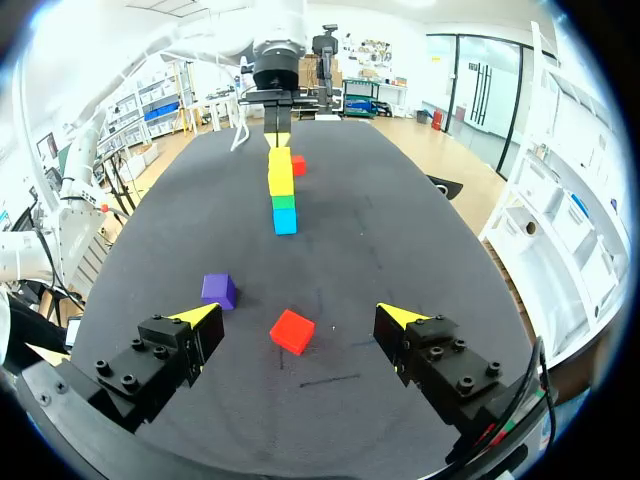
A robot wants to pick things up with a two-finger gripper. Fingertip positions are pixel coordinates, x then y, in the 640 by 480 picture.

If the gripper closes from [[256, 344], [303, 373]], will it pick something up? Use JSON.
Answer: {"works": false, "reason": "slips"}

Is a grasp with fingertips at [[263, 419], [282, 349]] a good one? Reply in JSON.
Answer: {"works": false, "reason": "finger_hits_object"}

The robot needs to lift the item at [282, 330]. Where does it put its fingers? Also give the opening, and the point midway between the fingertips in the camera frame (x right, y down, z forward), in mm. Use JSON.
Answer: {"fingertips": [[271, 324], [318, 349]], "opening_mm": 54, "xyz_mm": [-12, 102, 189]}

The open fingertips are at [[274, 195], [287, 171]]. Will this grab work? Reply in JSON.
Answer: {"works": false, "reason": "finger_hits_object"}

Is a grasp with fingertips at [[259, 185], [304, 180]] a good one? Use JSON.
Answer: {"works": true}

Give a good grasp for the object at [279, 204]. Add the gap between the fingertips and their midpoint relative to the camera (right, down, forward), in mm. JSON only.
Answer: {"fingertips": [[263, 182], [300, 178]], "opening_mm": 51, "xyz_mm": [-35, -74, 290]}

